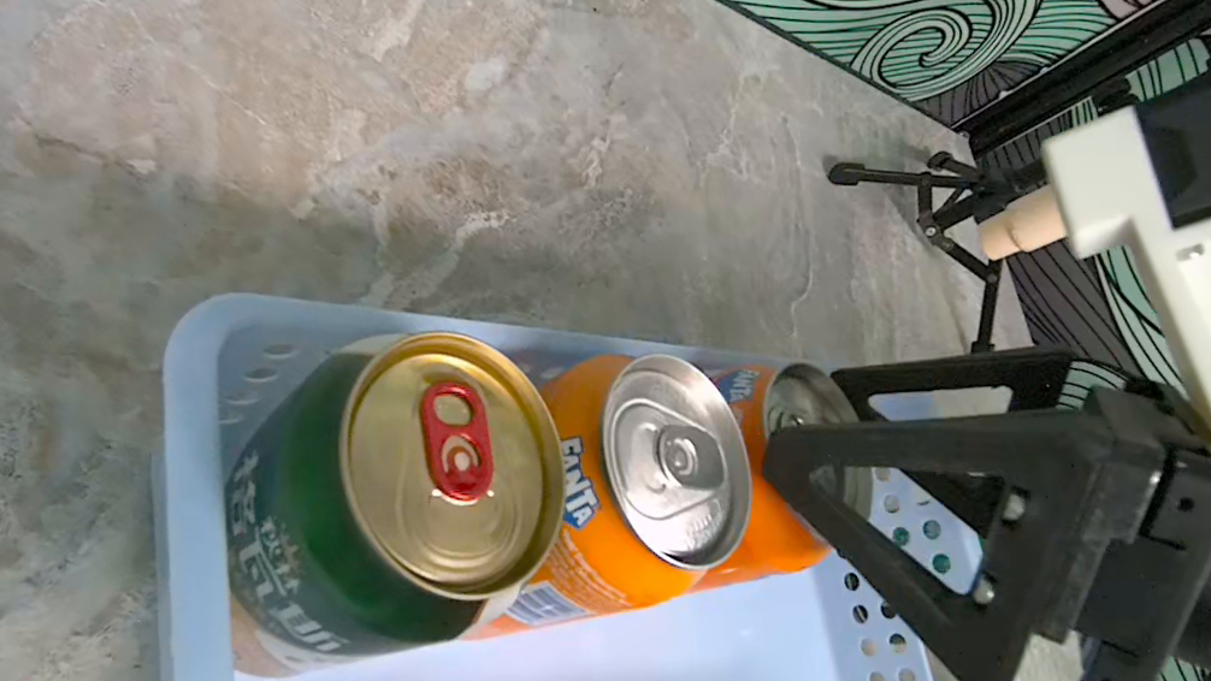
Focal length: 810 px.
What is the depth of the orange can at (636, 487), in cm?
20.4
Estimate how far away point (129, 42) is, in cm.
28.0
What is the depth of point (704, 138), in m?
0.49
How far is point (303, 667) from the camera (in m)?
0.20
